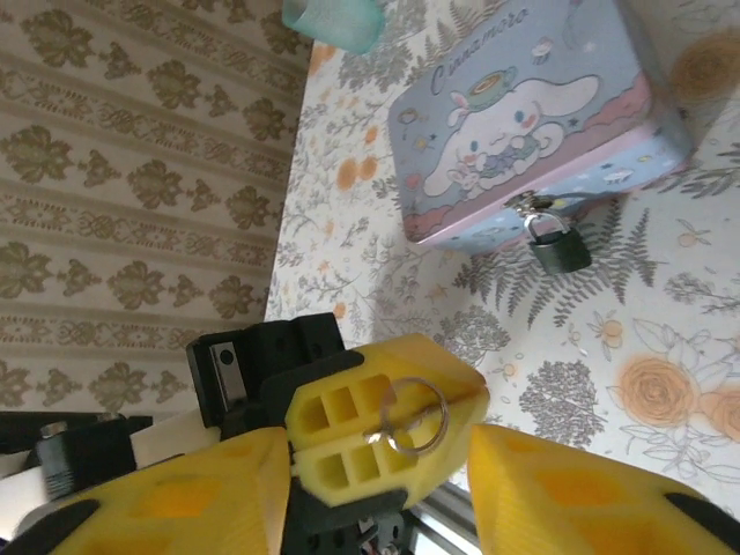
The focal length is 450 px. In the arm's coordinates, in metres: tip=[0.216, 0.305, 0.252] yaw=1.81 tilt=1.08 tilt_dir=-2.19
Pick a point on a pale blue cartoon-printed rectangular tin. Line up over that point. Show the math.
Pale blue cartoon-printed rectangular tin: pixel (533, 105)
Going straight down, the gripper lands at: (724, 421)
Error right in the image ~ -0.036 m
Error up in the image ~ 0.181 m
Image right, in the arm's axes = (cos(yaw), sin(yaw)) = (cos(1.81), sin(1.81)) = (-0.237, 0.972)
Image up, in the arm's axes = (-sin(yaw), cos(yaw)) = (-0.972, -0.237)
Move = error right * image right + error up * image up = -0.036 * (-0.237, 0.972) + 0.181 * (-0.972, -0.237) = (-0.167, -0.078) m
Goal = tip + move = (0.216, 0.305) + (-0.167, -0.078) = (0.049, 0.227) m
Length of the move = sqrt((-0.167)**2 + (-0.078)**2) = 0.184 m
Lined up already (within 0.02 m)? 0.184 >= 0.02, so no
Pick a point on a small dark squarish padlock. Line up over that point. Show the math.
Small dark squarish padlock: pixel (560, 246)
Going straight down, the gripper lands at: (724, 421)
Error right in the image ~ -0.060 m
Error up in the image ~ 0.110 m
Image right, in the arm's axes = (cos(yaw), sin(yaw)) = (cos(1.81), sin(1.81)) = (-0.237, 0.972)
Image up, in the arm's axes = (-sin(yaw), cos(yaw)) = (-0.972, -0.237)
Move = error right * image right + error up * image up = -0.060 * (-0.237, 0.972) + 0.110 * (-0.972, -0.237) = (-0.093, -0.084) m
Goal = tip + move = (0.216, 0.305) + (-0.093, -0.084) = (0.123, 0.221) m
Length of the move = sqrt((-0.093)**2 + (-0.084)**2) = 0.125 m
Lined up already (within 0.02 m)? 0.125 >= 0.02, so no
